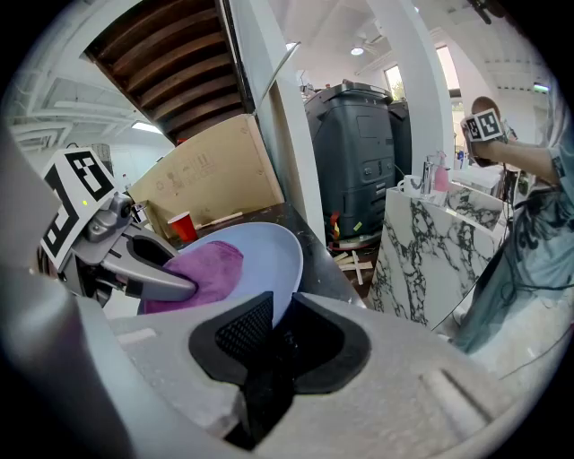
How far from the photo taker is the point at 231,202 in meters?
0.426

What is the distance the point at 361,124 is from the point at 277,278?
86.1 centimetres

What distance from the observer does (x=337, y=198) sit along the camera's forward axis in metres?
0.803

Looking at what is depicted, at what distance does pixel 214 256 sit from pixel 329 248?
0.895m

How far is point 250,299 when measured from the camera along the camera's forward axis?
0.291 feet

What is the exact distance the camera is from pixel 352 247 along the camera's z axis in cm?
85.6

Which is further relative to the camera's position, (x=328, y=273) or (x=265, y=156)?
(x=265, y=156)

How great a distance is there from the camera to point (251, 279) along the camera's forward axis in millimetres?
171

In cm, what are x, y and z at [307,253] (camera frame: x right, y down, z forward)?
(3.6, 3.9, 21.0)

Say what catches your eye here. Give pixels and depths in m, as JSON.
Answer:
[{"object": "cloth", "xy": [202, 274], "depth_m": 0.139}, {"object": "plate", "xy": [268, 251], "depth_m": 0.206}]

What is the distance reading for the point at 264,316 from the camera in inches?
3.69

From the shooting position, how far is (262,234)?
0.228 metres

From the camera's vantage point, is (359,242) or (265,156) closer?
(265,156)

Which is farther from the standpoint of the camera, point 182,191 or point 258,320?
point 182,191

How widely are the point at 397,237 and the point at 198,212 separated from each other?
0.802 metres

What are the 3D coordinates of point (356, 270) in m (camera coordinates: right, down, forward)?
(0.453, 0.264, 0.775)

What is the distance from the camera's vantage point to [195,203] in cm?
40.1

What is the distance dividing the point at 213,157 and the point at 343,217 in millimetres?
769
